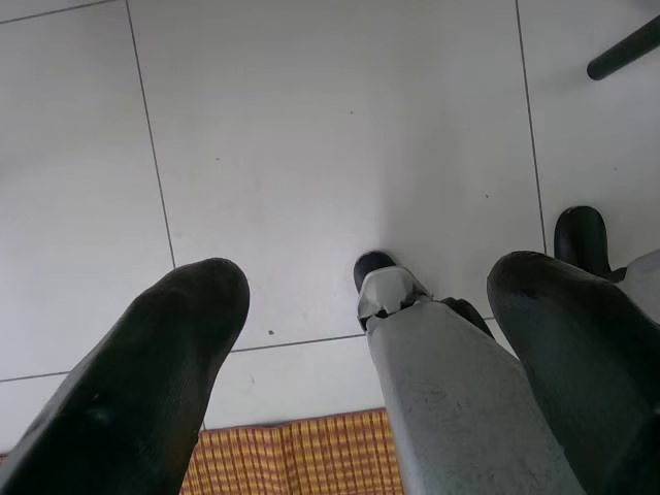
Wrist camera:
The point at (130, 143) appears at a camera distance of 64.5 cm.
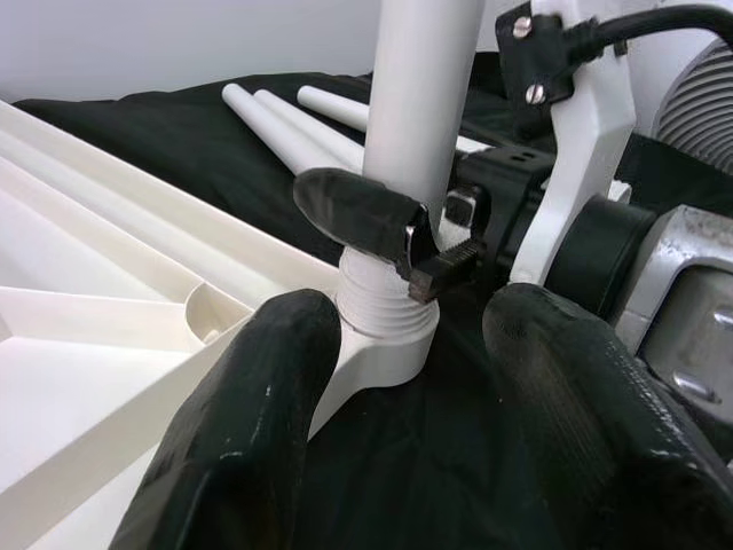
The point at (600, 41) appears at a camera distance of 12.4 cm.
